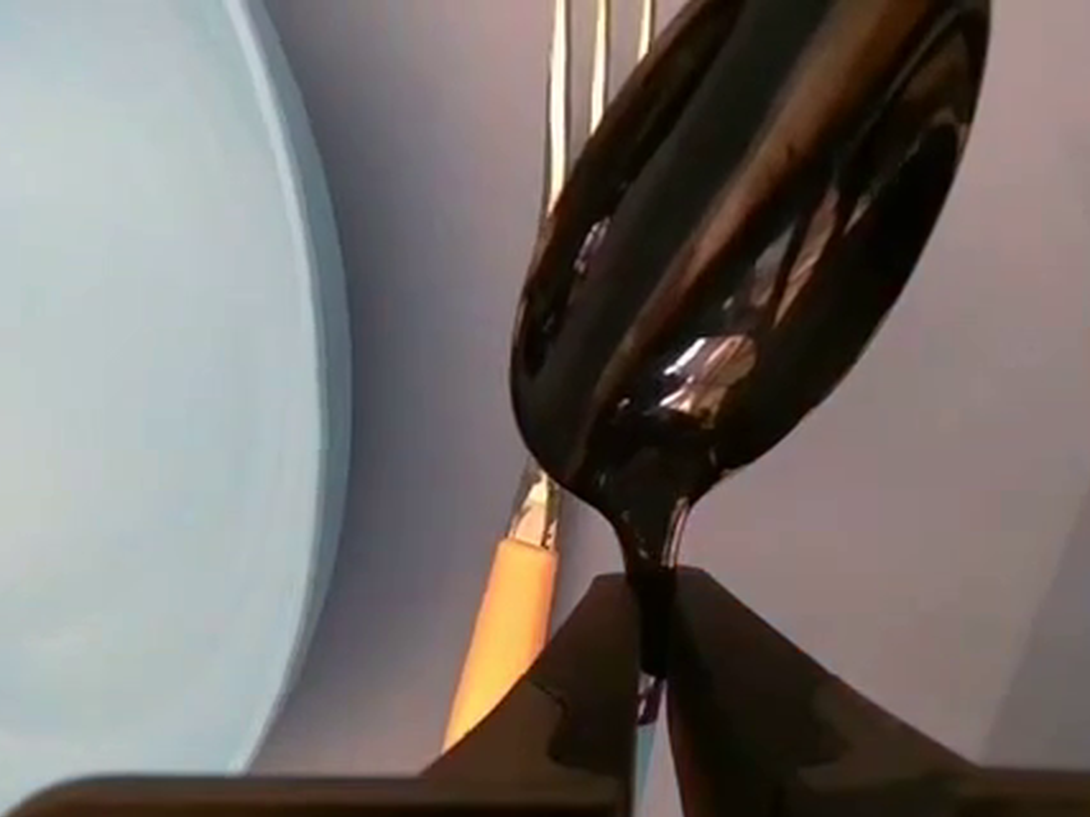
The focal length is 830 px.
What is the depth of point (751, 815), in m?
0.063
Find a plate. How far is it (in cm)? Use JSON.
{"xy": [44, 322], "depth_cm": 18.2}
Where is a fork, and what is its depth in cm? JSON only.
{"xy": [514, 611], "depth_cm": 14.6}
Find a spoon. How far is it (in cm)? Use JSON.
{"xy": [731, 243], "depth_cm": 8.7}
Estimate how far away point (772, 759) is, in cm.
6.0
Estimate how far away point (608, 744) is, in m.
0.062
